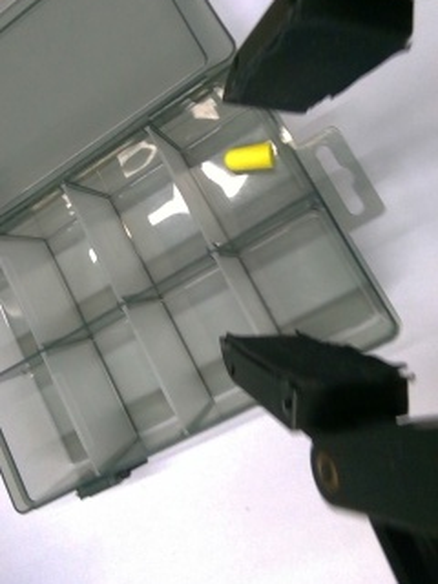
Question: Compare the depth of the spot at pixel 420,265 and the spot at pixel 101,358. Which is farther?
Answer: The spot at pixel 101,358 lies farther out.

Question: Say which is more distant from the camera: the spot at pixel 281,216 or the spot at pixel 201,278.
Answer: The spot at pixel 201,278 sits farther back.

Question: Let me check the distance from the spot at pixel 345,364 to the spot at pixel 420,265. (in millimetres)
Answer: My estimate is 134 millimeters.

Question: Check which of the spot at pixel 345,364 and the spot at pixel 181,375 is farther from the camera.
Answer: Farther: the spot at pixel 181,375

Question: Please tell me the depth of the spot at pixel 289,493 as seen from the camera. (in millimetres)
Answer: Roughly 210 millimeters.

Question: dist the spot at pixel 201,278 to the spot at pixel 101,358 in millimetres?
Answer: Best guess: 75 millimeters.

